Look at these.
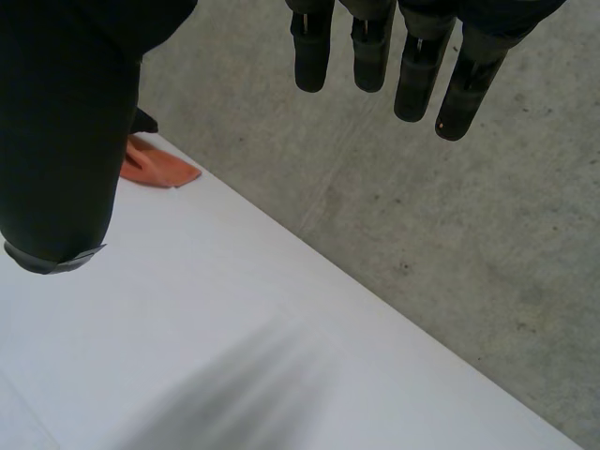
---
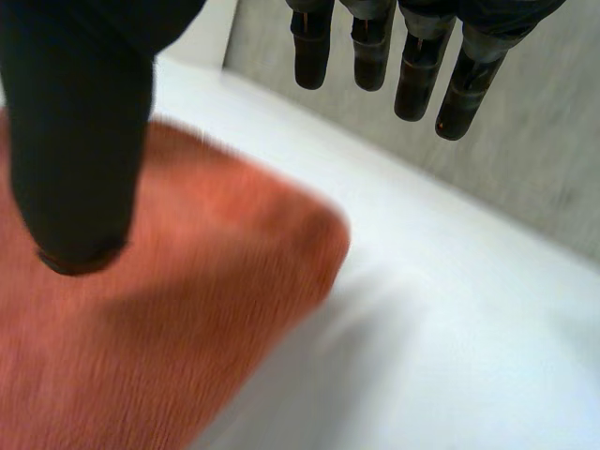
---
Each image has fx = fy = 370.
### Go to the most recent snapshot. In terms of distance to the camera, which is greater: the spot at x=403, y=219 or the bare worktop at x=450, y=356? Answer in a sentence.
Measured from the camera, the farther of the spot at x=403, y=219 and the bare worktop at x=450, y=356 is the spot at x=403, y=219.

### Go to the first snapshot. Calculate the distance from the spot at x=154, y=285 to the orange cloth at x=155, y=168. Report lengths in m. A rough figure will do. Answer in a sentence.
Between the spot at x=154, y=285 and the orange cloth at x=155, y=168, the distance is 0.25 m.

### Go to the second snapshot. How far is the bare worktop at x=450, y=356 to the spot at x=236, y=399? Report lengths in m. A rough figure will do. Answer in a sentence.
The spot at x=236, y=399 lies at a distance from the bare worktop at x=450, y=356 of about 0.15 m.

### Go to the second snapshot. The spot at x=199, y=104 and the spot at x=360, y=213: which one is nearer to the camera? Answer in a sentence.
For the spot at x=199, y=104 versus the spot at x=360, y=213, closer to the camera is the spot at x=360, y=213.

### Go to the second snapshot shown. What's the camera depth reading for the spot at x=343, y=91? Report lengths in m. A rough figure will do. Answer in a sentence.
The spot at x=343, y=91 is at a depth of 0.75 m.

